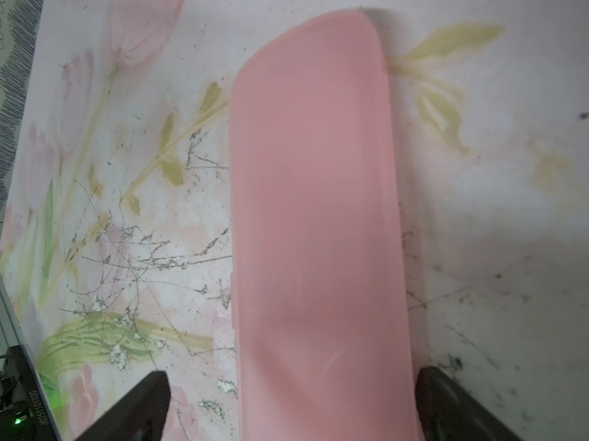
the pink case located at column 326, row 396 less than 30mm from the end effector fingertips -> yes
